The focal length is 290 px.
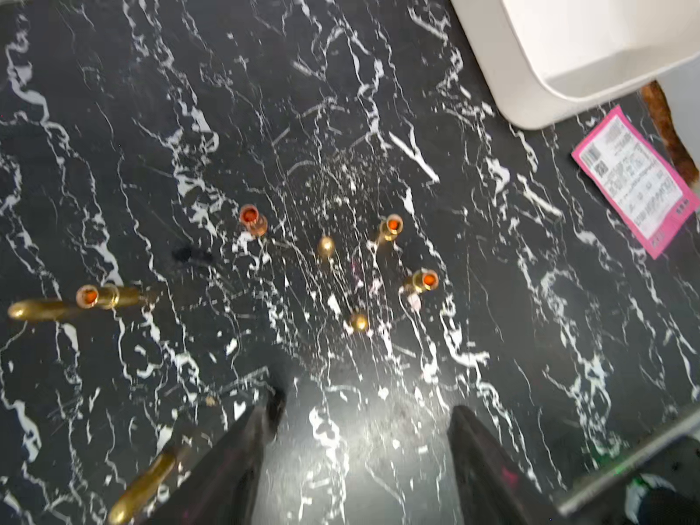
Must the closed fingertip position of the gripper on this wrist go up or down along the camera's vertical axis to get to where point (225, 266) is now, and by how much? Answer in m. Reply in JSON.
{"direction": "up", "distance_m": 0.045}

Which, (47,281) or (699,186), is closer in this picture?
(47,281)

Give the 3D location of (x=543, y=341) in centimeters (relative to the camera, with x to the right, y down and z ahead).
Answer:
(23.3, 8.9, 34.5)

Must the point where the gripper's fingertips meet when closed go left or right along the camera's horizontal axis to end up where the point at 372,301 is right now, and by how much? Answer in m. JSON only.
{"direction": "right", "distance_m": 0.022}

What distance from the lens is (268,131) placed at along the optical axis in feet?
1.10

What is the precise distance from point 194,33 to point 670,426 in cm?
71.7

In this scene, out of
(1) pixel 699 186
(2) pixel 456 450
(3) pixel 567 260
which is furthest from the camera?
(1) pixel 699 186

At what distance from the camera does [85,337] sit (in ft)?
0.98

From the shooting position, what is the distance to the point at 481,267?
13.62 inches

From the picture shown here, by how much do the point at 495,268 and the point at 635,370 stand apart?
216 millimetres

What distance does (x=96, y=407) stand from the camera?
293mm

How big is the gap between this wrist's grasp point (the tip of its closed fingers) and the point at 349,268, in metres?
0.24

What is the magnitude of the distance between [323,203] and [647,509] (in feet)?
1.53

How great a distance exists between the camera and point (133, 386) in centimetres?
29.8

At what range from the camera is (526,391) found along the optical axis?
13.27 inches

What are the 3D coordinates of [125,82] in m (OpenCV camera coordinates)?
(-0.243, -0.183, 0.324)

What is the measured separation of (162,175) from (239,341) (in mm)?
185

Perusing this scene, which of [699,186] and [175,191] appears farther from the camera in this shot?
[699,186]

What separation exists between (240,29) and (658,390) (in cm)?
65.5

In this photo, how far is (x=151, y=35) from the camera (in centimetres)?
33.2

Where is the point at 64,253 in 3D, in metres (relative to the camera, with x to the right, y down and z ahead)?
(-0.283, -0.009, 0.303)

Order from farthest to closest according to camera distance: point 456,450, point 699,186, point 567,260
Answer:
point 699,186, point 567,260, point 456,450

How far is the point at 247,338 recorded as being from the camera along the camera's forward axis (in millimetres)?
312

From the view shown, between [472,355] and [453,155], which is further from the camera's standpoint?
[453,155]

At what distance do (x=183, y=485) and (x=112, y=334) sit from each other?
0.31m

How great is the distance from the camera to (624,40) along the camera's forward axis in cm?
38.2

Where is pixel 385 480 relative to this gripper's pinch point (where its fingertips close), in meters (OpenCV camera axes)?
(0.034, 0.166, 0.216)
